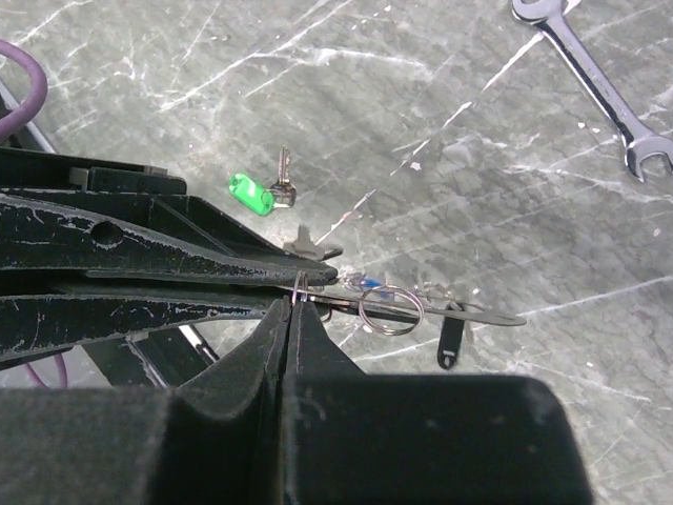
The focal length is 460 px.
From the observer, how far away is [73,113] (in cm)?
45.2

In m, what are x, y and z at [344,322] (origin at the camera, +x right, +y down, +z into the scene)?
(0.006, 0.061, 0.401)

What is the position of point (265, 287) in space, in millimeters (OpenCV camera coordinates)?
(-26, 13, 167)

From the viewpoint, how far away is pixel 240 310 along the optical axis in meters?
0.160

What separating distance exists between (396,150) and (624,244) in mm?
182

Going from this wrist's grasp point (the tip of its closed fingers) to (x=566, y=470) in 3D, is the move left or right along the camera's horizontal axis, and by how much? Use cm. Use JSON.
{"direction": "right", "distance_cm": 2.9}

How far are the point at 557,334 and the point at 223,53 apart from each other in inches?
14.49

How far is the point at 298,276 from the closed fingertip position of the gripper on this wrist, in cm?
1.7

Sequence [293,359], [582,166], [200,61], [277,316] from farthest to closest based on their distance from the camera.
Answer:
[200,61] → [582,166] → [277,316] → [293,359]

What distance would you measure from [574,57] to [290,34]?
22.3 centimetres

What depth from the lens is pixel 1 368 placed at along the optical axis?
0.141 meters

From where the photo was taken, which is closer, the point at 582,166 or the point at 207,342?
the point at 582,166

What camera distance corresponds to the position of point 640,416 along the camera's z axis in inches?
13.85

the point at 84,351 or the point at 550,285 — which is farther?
the point at 84,351

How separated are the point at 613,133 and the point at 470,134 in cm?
9.9

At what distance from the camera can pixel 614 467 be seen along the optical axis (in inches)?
14.17

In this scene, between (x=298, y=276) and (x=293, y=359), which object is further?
(x=298, y=276)

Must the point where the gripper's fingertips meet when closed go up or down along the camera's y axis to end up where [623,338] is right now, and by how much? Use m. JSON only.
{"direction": "down", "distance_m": 0.046}

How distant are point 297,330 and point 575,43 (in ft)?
1.107

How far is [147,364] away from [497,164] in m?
0.377

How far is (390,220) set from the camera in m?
0.383

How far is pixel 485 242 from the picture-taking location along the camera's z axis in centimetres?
36.7

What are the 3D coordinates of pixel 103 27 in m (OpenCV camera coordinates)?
(-0.230, -0.221, 0.434)

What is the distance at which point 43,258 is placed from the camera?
0.425ft

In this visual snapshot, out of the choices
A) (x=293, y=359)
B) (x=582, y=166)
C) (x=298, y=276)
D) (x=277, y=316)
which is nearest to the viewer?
(x=293, y=359)

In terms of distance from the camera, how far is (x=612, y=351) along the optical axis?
35.2cm

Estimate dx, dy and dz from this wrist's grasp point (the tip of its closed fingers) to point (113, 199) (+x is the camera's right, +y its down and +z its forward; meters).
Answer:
(-0.068, -0.037, 0.014)
